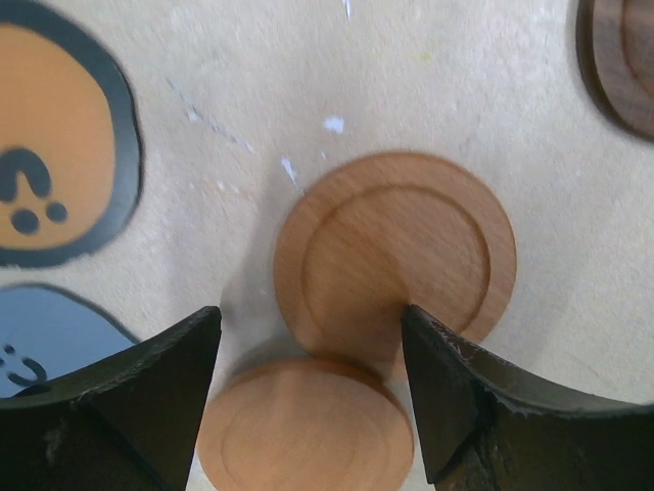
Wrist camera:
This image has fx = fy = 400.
> Which way should the camera turn, right or left, for the black-rimmed orange coaster near (68, 135) to leave the frame before whatever is at the centre of the current view does?
Right
> On a centred gripper, which side is a bumper pad against the blue-grey coaster near (55, 335) least needed, left or right?
Right
